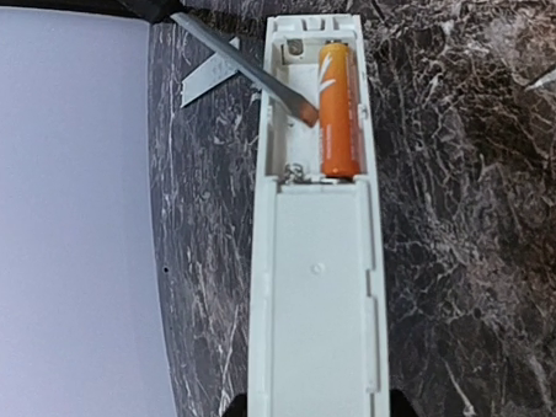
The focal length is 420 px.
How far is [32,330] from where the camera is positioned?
48.5cm

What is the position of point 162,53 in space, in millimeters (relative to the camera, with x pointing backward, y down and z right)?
(-551, -215, -164)

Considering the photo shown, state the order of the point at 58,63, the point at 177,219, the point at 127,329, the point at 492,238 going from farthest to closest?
the point at 58,63
the point at 127,329
the point at 177,219
the point at 492,238

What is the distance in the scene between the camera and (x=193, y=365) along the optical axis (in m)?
0.41

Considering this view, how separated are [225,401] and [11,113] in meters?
0.53

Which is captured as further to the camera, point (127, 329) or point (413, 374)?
point (127, 329)

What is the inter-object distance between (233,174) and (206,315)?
137 mm

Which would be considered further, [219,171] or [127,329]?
[127,329]

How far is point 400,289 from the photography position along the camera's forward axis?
0.16m

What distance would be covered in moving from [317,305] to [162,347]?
1.726 ft

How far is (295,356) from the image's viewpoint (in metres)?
0.08

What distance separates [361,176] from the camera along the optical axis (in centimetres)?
9.7

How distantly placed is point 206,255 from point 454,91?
273mm

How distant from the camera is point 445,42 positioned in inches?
5.23

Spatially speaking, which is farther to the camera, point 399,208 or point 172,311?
point 172,311

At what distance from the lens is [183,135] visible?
0.43 metres

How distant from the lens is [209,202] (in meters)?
0.35

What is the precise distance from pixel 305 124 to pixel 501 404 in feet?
0.35

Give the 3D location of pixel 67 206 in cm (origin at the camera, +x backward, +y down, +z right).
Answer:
(-55.9, -0.1, -30.5)

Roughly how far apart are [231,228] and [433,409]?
20.0 cm

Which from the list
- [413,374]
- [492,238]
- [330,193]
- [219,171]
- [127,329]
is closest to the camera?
[330,193]

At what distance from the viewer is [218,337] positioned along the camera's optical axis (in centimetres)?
33.8

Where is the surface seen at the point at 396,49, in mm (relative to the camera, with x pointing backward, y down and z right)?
(-155, -63, 47)
